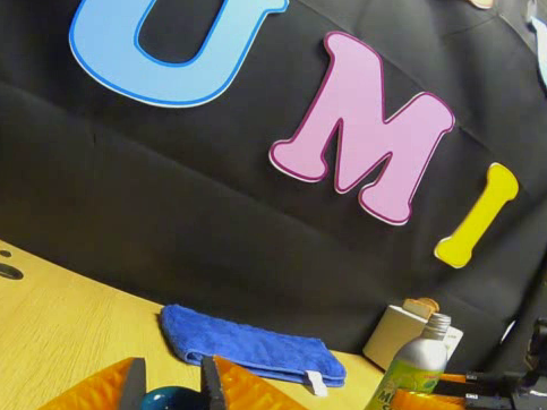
- camera range gap the surface at (481, 222) over the surface at (90, 280): 22 cm.
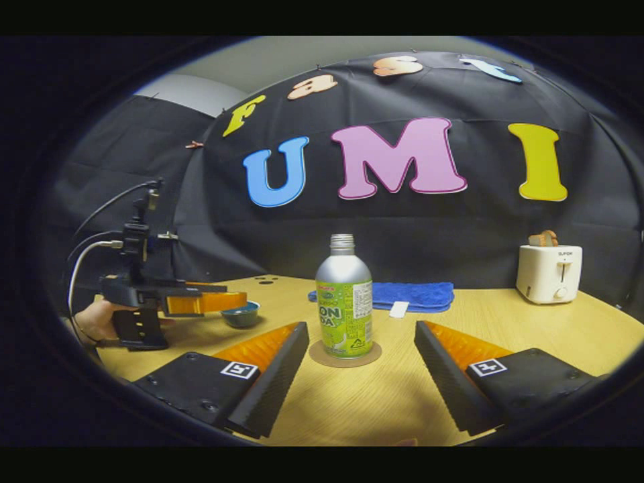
- camera range gap the surface at (280, 222) over the surface at (398, 129): 26 cm.
